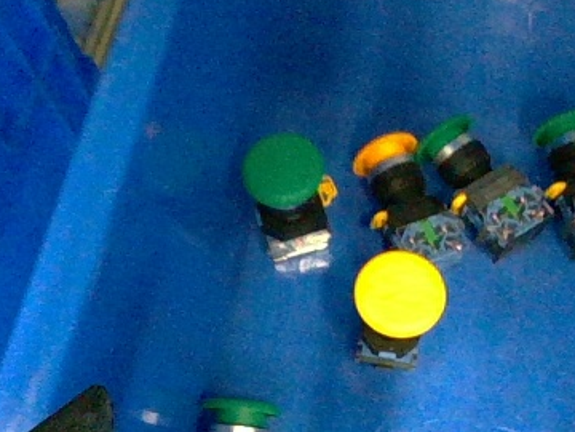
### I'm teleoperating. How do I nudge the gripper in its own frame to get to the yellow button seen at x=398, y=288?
right: 1.1 inches, then down: 2.8 inches, then forward: 5.9 inches

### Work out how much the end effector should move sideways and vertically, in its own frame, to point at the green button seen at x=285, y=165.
left: 0.8 inches, then down: 1.5 inches

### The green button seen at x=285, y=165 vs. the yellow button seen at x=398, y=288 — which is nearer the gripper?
yellow button

